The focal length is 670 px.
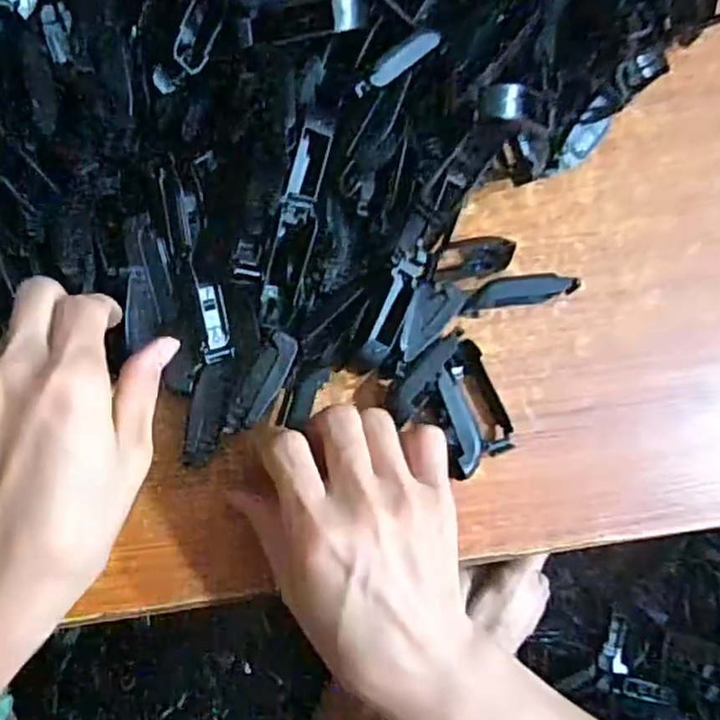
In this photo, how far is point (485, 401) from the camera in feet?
1.130

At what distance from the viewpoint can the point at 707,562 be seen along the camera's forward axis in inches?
29.38

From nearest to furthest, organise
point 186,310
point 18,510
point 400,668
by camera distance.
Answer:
1. point 18,510
2. point 400,668
3. point 186,310

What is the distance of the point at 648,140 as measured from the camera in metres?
0.409

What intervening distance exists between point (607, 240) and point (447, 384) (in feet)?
0.404

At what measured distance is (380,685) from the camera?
24.9 cm

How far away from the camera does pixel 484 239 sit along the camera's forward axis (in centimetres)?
36.2

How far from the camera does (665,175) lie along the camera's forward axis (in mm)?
406

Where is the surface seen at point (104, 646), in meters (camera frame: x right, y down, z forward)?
(-0.260, 0.294, 0.620)

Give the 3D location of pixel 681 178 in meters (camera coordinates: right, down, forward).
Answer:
(0.159, -0.092, 0.408)

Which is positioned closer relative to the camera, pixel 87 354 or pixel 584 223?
pixel 87 354

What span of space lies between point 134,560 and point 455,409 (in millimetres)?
165

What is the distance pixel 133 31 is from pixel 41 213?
9.0 cm

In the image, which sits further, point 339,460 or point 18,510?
point 339,460

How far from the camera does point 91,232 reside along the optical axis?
282 millimetres

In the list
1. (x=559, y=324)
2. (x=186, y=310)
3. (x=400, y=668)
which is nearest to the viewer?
(x=400, y=668)

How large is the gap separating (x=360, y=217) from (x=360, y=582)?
16.3 cm

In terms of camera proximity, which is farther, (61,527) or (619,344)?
(619,344)

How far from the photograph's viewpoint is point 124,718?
23.58 inches

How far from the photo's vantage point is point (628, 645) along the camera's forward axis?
2.361ft

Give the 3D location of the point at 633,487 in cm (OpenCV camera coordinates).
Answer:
(12.6, 6.4, 35.8)

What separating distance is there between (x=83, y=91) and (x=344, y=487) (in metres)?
0.205

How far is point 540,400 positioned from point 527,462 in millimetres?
32
